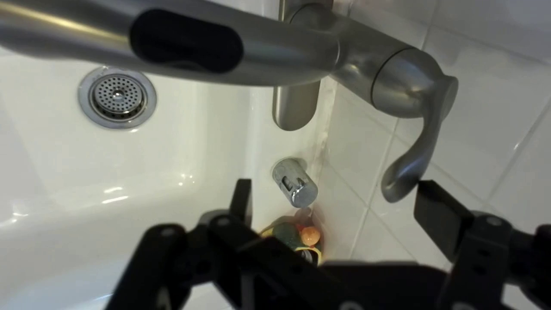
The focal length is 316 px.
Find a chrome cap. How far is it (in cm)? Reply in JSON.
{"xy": [295, 183], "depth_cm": 42.7}
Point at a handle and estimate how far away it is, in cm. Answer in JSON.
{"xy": [420, 146], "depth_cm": 17.2}
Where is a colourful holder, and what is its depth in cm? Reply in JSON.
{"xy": [297, 236], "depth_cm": 50.6}
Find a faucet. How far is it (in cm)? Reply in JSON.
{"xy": [293, 56], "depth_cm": 15.3}
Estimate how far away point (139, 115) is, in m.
0.552
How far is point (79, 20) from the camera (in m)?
0.103
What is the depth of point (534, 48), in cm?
20.7
